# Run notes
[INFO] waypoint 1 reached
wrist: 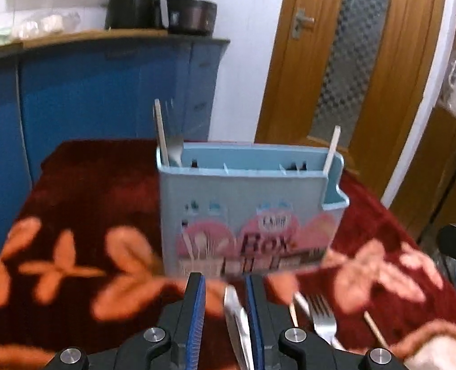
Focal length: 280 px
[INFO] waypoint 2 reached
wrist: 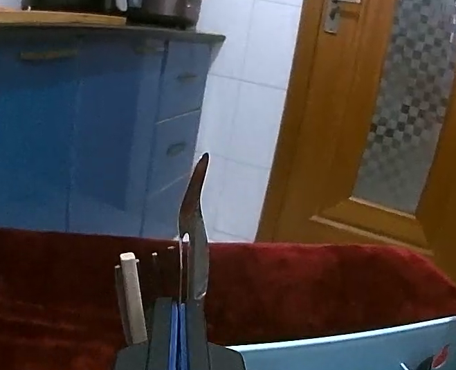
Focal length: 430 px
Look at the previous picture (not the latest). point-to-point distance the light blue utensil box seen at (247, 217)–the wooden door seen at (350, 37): 1441mm
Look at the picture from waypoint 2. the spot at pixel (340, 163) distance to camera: 1467mm
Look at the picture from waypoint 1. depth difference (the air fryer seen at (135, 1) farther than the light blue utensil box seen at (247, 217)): 699mm
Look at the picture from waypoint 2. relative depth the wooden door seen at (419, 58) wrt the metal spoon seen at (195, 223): 1163mm
